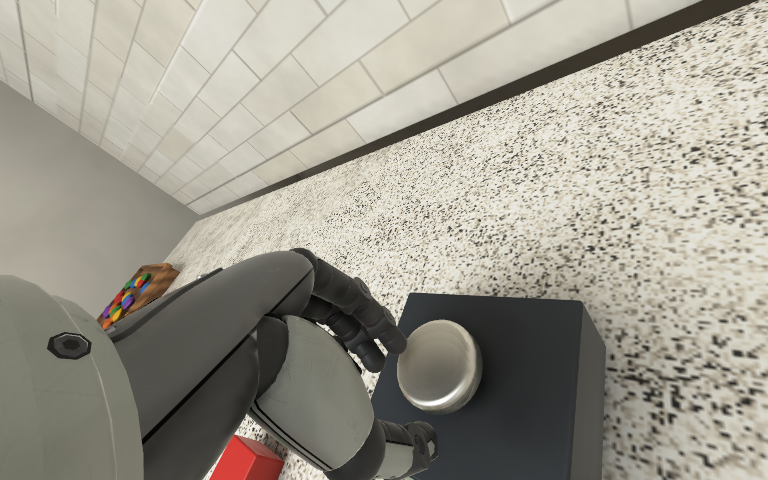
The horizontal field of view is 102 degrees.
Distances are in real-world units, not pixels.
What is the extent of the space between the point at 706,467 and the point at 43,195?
2089 millimetres

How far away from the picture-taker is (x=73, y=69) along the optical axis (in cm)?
83.1

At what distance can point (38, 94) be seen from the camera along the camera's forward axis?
1.027 meters

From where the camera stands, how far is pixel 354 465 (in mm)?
79

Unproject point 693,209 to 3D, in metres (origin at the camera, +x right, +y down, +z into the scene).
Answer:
(0.214, -0.021, 0.217)

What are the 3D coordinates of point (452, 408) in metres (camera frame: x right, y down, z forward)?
(0.033, 0.081, 0.151)

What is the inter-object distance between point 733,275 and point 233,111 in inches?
33.15

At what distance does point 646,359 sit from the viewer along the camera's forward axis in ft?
0.608

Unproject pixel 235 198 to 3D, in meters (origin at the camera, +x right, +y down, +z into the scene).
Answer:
(-0.537, -0.150, 1.136)

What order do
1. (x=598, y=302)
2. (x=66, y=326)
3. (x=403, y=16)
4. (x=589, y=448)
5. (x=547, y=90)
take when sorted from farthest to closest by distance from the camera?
(x=403, y=16)
(x=547, y=90)
(x=598, y=302)
(x=589, y=448)
(x=66, y=326)

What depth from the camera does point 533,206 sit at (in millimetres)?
304

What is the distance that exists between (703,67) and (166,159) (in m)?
1.310

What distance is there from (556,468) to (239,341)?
145 millimetres

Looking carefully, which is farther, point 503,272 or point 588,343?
point 503,272

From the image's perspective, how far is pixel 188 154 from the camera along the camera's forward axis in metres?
0.989

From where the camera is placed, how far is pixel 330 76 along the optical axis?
0.552 meters

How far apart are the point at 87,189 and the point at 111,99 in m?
0.894

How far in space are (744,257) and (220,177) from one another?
45.68 inches

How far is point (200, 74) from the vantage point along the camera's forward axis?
0.669m

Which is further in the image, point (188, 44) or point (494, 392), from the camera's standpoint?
point (188, 44)

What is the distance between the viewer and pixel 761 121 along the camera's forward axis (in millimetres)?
224

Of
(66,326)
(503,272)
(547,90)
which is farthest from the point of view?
(547,90)

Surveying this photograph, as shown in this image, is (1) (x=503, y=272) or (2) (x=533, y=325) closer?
(2) (x=533, y=325)
